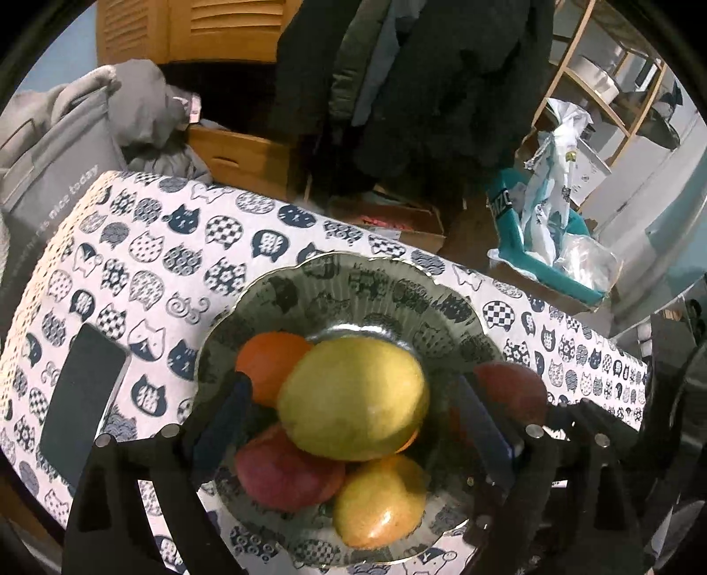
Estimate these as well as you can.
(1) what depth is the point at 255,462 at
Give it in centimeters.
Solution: about 13.0cm
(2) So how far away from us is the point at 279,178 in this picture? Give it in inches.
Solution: about 25.2in
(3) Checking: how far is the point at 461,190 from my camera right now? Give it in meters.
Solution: about 0.571m
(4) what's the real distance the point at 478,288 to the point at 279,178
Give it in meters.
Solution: about 0.571m
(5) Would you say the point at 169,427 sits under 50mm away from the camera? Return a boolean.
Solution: false
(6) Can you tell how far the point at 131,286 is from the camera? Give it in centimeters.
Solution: about 20.4cm
